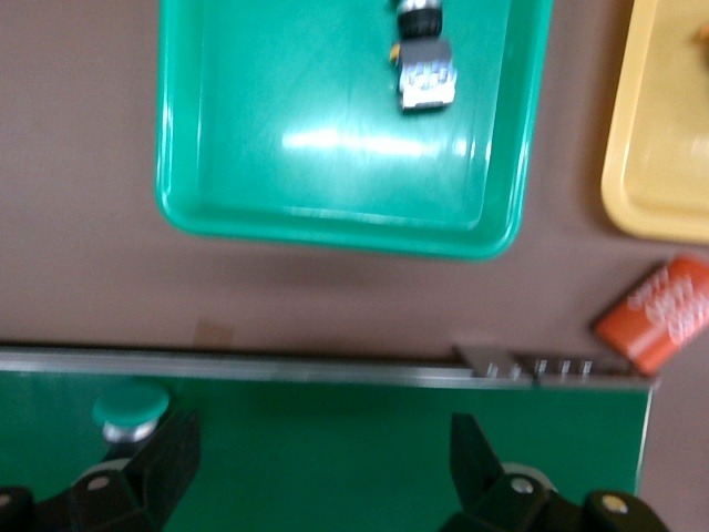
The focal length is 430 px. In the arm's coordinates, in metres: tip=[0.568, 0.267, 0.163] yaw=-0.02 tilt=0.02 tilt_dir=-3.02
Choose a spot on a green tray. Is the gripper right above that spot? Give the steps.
Green tray: at (289, 144)
Going straight down, the gripper lands at: (346, 319)
Gap right in the picture ≈ -0.040 m
Gap up in the picture ≈ 0.131 m
Picture right, in the arm's axes = (cos(yaw), sin(yaw)) = (cos(-0.02), sin(-0.02)) = (1.000, -0.020)
Picture up, in the arm's axes = (-sin(yaw), cos(yaw)) = (0.020, 1.000)
Move = gap right × picture right + gap up × picture up = -0.040 × (1.000, -0.020) + 0.131 × (0.020, 1.000) = (-0.037, 0.132) m
Goal = tip + move = (0.568, 0.267) + (-0.037, 0.132) = (0.531, 0.399) m
Length of the move = √((-0.037)² + 0.132²) = 0.137 m
Lined up (within 0.02 m)? 0.137 ≥ 0.02, so no
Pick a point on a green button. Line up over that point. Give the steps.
Green button: at (131, 405)
Going straight down, the gripper lands at: (346, 319)
Gap right in the picture ≈ -0.129 m
Gap up in the picture ≈ -0.035 m
Picture right, in the arm's axes = (cos(yaw), sin(yaw)) = (cos(-0.02), sin(-0.02)) = (1.000, -0.020)
Picture up, in the arm's axes = (-sin(yaw), cos(yaw)) = (0.020, 1.000)
Move = gap right × picture right + gap up × picture up = -0.129 × (1.000, -0.020) + (-0.035) × (0.020, 1.000) = (-0.130, -0.032) m
Goal = tip + move = (0.568, 0.267) + (-0.130, -0.032) = (0.438, 0.235) m
Length of the move = √((-0.130)² + (-0.032)²) = 0.134 m
Lined up before the move (within 0.02 m)? 0.134 ≥ 0.02, so no
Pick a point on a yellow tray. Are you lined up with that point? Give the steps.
Yellow tray: at (656, 172)
Going straight down, the gripper lands at: (346, 319)
Gap right in the picture ≈ 0.227 m
Gap up in the picture ≈ 0.110 m
Picture right, in the arm's axes = (cos(yaw), sin(yaw)) = (cos(-0.02), sin(-0.02)) = (1.000, -0.020)
Picture up, in the arm's axes = (-sin(yaw), cos(yaw)) = (0.020, 1.000)
Move = gap right × picture right + gap up × picture up = 0.227 × (1.000, -0.020) + 0.110 × (0.020, 1.000) = (0.229, 0.105) m
Goal = tip + move = (0.568, 0.267) + (0.229, 0.105) = (0.797, 0.372) m
Length of the move = √(0.229² + 0.105²) = 0.252 m
Lined up (within 0.02 m)? 0.252 ≥ 0.02, so no
